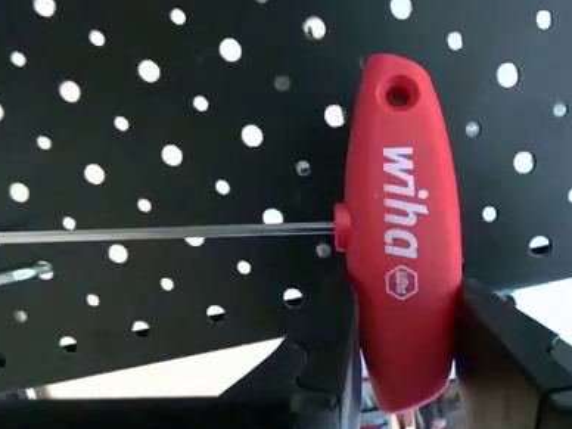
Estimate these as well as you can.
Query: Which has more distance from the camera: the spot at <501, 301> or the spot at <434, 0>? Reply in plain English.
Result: Measured from the camera, the farther of the spot at <434, 0> and the spot at <501, 301> is the spot at <434, 0>.
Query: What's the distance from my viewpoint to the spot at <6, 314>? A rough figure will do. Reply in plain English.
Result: The spot at <6, 314> appears at a camera distance of 18 cm.
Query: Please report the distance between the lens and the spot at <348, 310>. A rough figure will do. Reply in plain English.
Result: Along the camera's viewing axis, the spot at <348, 310> is 8 cm out.
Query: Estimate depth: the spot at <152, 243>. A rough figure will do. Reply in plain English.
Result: The depth of the spot at <152, 243> is 16 cm.
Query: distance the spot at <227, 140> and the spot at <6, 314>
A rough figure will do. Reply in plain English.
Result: Taking depth into account, the spot at <227, 140> and the spot at <6, 314> are 10 cm apart.
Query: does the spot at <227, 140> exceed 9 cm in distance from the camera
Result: yes
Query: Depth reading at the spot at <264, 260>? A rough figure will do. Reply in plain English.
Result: The spot at <264, 260> lies at roughly 15 cm from the camera.
